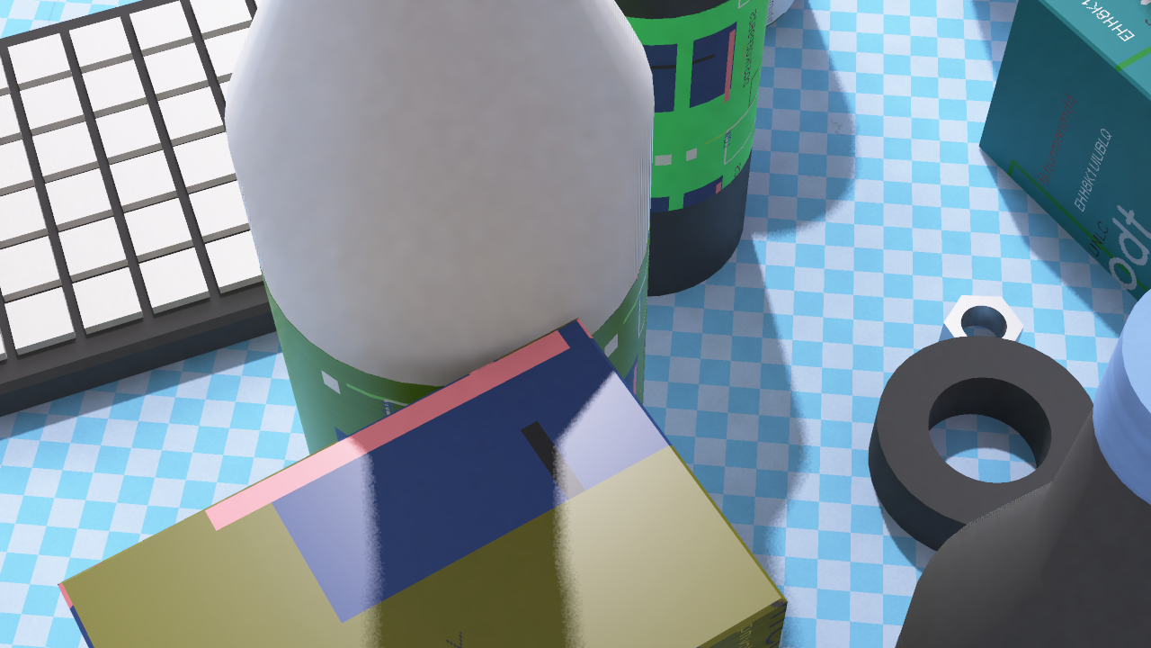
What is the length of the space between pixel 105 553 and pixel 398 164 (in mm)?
229

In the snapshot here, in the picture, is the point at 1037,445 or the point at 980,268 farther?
the point at 980,268

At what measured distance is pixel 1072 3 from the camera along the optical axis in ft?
1.607

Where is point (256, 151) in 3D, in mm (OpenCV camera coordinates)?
(-54, -29, 305)

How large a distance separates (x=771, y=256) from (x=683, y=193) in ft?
0.182

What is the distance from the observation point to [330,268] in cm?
30.7

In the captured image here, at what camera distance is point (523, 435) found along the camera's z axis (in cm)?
31.1

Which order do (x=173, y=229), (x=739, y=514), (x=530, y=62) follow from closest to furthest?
(x=530, y=62), (x=739, y=514), (x=173, y=229)

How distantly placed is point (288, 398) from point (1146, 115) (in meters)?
0.244

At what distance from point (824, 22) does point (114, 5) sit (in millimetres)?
230

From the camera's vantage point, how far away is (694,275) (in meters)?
0.520

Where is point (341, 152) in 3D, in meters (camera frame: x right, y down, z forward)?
(-0.038, -0.028, 0.291)

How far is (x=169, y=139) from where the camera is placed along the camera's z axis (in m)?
0.539

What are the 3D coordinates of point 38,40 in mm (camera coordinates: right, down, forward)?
(-165, -87, 558)

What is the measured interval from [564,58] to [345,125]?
3.7 centimetres

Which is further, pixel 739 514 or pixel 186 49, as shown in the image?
pixel 186 49

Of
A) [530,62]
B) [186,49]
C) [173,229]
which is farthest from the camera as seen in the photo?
[186,49]

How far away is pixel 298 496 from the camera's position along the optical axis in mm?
305

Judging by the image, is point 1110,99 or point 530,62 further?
point 1110,99

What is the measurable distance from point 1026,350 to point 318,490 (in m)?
0.247

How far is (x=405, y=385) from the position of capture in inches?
13.03

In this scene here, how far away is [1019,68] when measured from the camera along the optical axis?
1.687 feet

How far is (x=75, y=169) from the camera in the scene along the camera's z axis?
1.741 feet
